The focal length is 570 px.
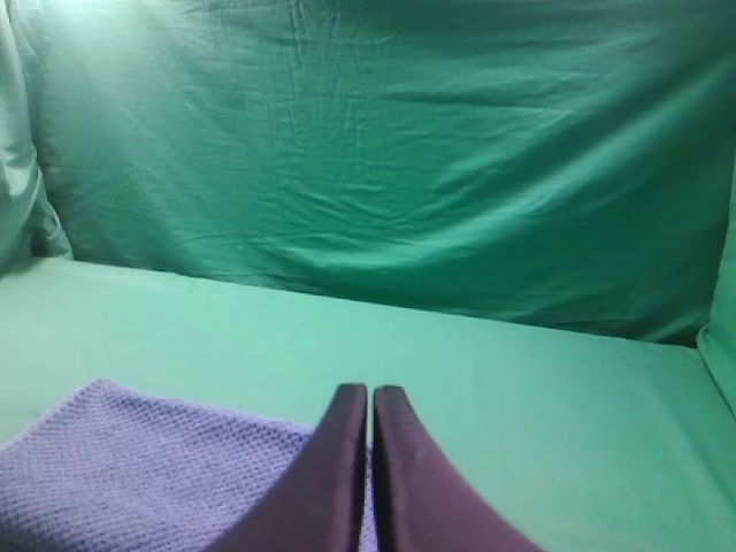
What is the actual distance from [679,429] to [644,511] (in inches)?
5.13

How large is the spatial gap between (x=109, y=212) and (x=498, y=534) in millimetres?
1052

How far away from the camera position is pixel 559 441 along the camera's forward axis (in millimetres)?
585

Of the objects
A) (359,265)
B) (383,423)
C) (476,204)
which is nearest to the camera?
(383,423)

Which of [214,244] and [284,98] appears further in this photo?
[214,244]

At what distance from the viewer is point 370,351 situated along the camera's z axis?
2.451 ft

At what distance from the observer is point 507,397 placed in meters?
0.652

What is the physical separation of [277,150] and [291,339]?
0.962 ft

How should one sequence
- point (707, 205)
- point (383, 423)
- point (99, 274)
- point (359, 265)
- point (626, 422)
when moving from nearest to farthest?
point (383, 423), point (626, 422), point (707, 205), point (359, 265), point (99, 274)

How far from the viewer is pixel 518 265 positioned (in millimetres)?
802

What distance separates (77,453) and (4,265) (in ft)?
1.943

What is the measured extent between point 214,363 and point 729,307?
62.8cm

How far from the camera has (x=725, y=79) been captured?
25.18 inches

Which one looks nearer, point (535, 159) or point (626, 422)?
point (626, 422)

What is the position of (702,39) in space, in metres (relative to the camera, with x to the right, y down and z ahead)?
(0.371, -0.247, 0.635)

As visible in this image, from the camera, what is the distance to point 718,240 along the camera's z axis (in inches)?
27.66

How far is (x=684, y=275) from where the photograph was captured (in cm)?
73.3

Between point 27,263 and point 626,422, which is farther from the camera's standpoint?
point 27,263

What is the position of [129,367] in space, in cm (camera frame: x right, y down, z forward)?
(-30.7, 13.6, 73.3)

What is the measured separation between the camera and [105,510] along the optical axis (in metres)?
0.485

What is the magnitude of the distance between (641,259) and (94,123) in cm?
85.5

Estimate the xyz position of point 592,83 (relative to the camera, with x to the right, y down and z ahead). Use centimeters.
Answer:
(27.1, -21.5, 68.8)

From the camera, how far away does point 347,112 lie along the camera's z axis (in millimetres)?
806
